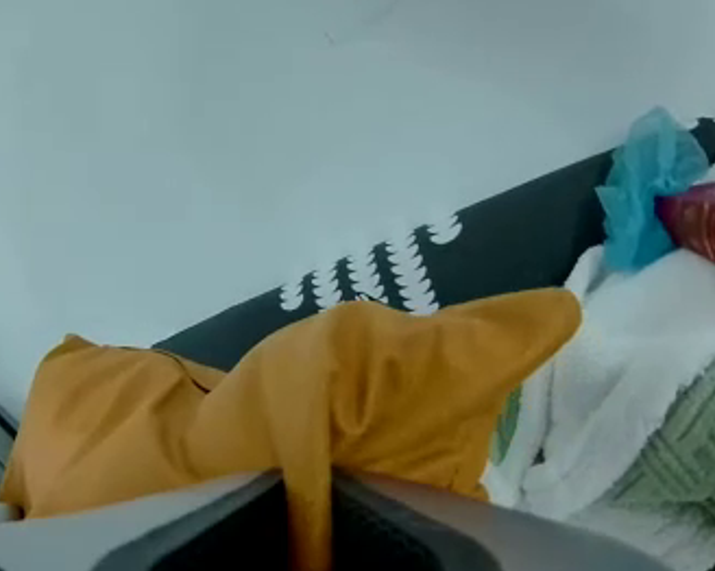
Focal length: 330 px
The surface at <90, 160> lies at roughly 496 millimeters from the camera.
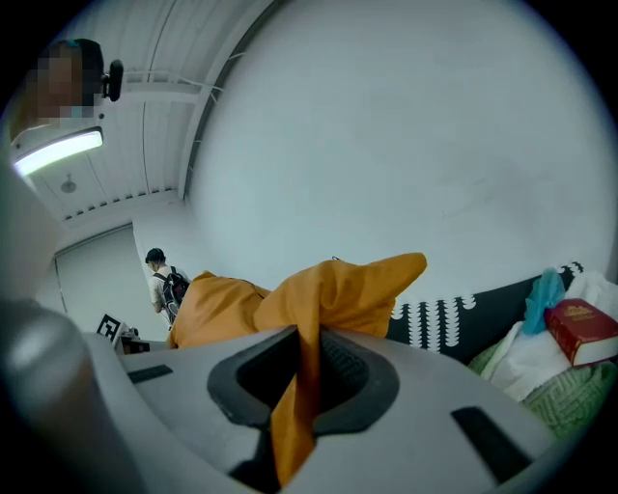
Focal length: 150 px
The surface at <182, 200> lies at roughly 1783 millimeters from the camera.
